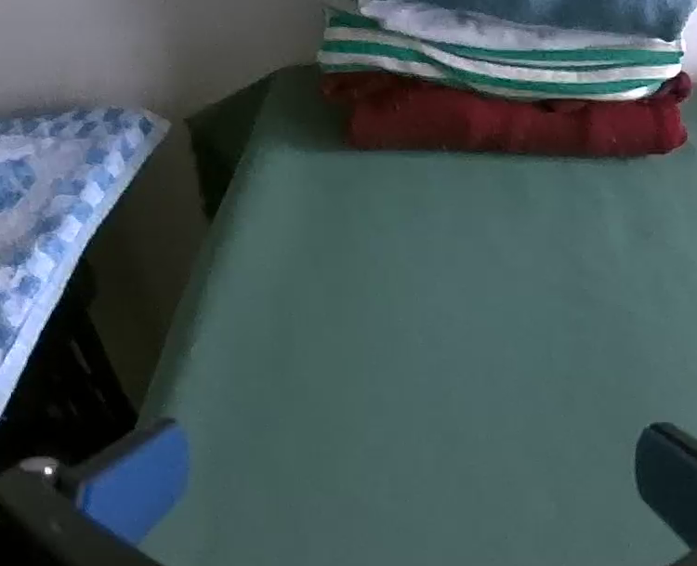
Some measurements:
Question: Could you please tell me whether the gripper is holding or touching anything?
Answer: No, the gripper is open and isn't holding or touching anything.

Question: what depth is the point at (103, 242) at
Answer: about 81.2 cm

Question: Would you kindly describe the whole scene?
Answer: A large, mostly empty green surface fills most of the view, with a stack of folded fabric items at the far end against a pale wall. A blue and white patterned item is on the left with dark shapes beneath it. Two gripper fingers, at least one with a blue pad, show at the lower edges.

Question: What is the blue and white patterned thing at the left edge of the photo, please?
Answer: It looks like a patterned cloth or padded cover, with blue and white shapes along its border.

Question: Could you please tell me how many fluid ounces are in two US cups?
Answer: Two US cups equal 16 US fluid ounces.

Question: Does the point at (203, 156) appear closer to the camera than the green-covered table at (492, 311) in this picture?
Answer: no

